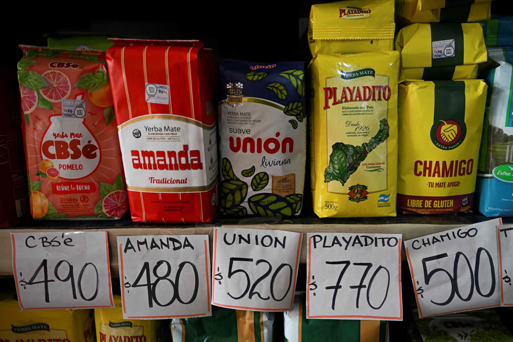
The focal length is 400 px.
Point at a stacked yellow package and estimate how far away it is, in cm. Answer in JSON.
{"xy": [440, 51], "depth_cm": 41.7}
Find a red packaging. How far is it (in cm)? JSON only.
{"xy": [165, 128], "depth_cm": 39.2}
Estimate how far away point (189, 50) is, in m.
0.382
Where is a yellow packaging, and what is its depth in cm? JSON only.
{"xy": [353, 134], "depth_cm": 41.1}
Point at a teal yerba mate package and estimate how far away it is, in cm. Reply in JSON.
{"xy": [263, 138], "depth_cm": 41.8}
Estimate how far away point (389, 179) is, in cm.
42.2
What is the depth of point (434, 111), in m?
0.409
